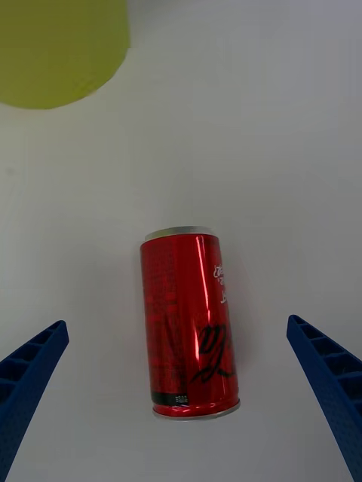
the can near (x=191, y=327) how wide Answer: 5.0 centimeters wide.
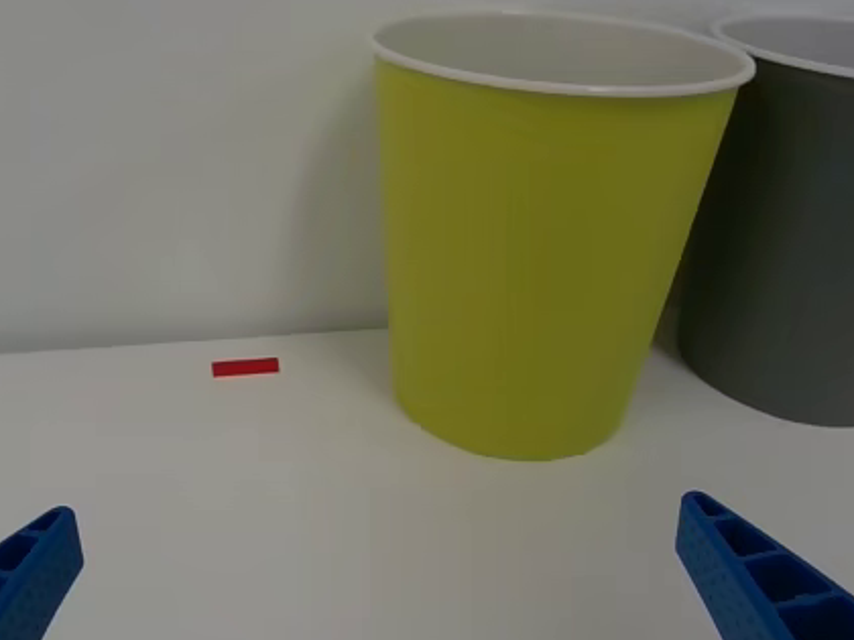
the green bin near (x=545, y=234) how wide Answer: 16.6 centimeters wide.
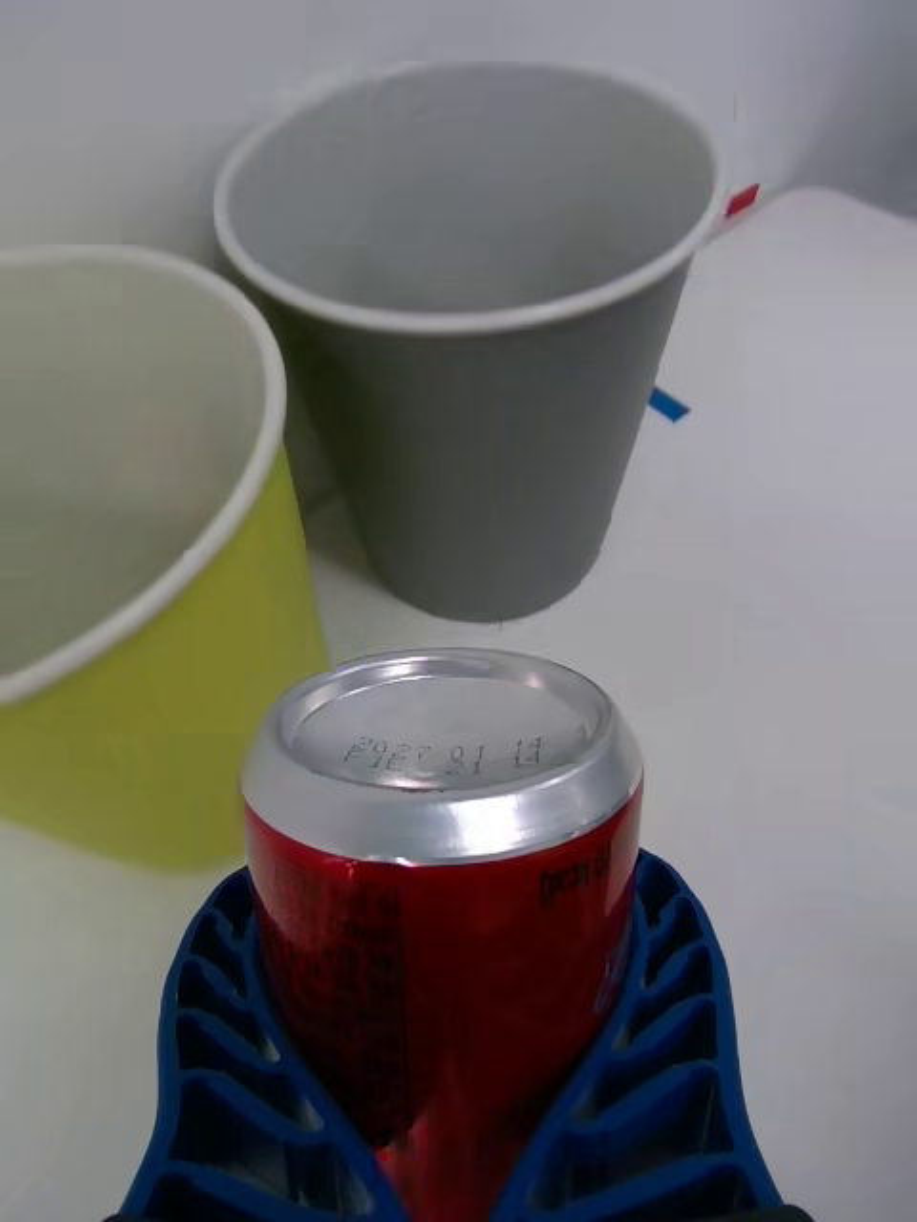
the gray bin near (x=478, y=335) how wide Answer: 18.5 centimeters wide.
